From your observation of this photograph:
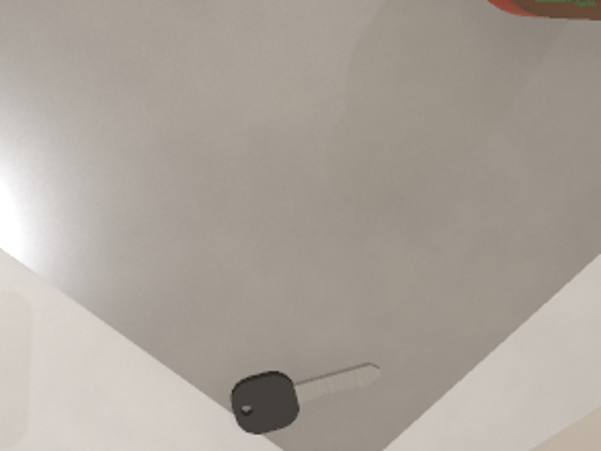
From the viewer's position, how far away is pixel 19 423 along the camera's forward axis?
0.207 m

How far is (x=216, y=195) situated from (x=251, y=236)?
16 mm

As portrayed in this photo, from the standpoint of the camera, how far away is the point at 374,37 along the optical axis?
7.19 inches

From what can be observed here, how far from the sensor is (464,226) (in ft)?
0.670

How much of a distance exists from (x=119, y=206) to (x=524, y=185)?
12.2 centimetres

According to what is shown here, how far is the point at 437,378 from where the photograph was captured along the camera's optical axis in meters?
0.221

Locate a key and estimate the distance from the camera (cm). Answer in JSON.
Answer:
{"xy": [286, 396], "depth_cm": 21.1}

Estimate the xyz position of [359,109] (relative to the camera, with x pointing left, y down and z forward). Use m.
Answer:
(-0.017, -0.033, 0.188)

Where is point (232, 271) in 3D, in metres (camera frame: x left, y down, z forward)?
(0.020, 0.014, 0.199)

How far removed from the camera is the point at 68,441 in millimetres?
212

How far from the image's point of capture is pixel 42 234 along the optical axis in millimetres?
188

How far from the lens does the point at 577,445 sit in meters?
0.644

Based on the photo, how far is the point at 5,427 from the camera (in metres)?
0.207
